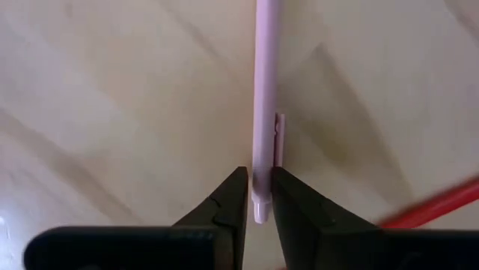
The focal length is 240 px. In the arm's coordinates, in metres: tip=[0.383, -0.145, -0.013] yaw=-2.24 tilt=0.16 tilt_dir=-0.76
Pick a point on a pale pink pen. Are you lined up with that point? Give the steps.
Pale pink pen: at (268, 122)
Where the gripper would land: (263, 179)
Error right in the picture ≈ 0.001 m
Error up in the picture ≈ 0.026 m
Picture right, in the arm's axes = (cos(yaw), sin(yaw)) = (cos(-2.24), sin(-2.24)) = (-0.620, -0.784)
Picture up, in the arm's axes = (-sin(yaw), cos(yaw)) = (0.784, -0.620)
Move = error right × picture right + error up × picture up = 0.001 × (-0.620, -0.784) + 0.026 × (0.784, -0.620) = (0.020, -0.017) m
New position = tip + move = (0.383, -0.145) + (0.020, -0.017) = (0.403, -0.162) m
Distance to move = √(0.020² + (-0.017)²) = 0.026 m
Lined up (within 0.02 m)? 0.026 ≥ 0.02, so no
